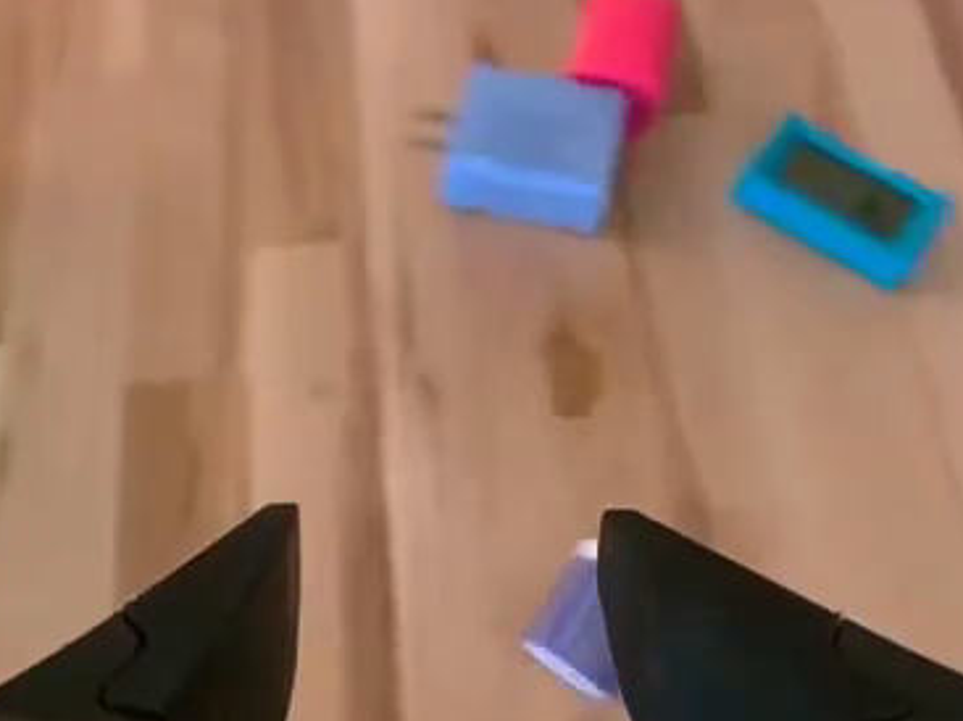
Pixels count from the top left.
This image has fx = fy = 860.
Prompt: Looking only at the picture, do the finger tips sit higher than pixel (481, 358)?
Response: Nope.

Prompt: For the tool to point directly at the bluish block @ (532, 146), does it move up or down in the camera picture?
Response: Up.

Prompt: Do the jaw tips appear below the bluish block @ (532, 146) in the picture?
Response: Yep.

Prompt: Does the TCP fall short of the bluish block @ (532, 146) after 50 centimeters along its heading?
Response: Nope.

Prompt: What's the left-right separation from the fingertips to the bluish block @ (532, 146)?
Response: Right: 4.3 centimeters.

